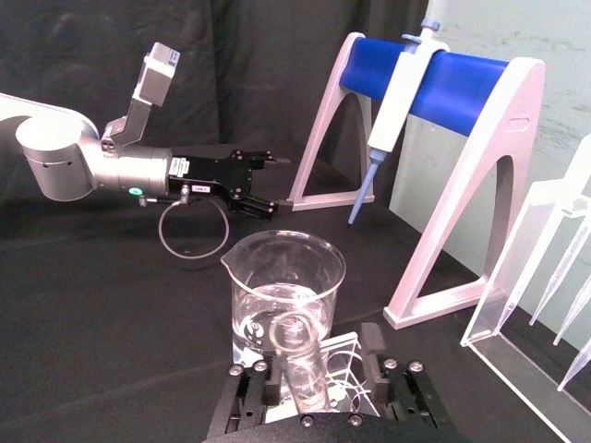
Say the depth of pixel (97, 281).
16.7 inches.
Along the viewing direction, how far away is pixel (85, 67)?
27.3 inches.
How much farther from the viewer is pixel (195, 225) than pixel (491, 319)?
7.0 inches.
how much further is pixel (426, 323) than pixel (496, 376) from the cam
2.2 inches.
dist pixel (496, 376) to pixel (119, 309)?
15.4 inches.
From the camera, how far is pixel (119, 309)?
15.3 inches.
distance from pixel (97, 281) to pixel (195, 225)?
6.2 inches.
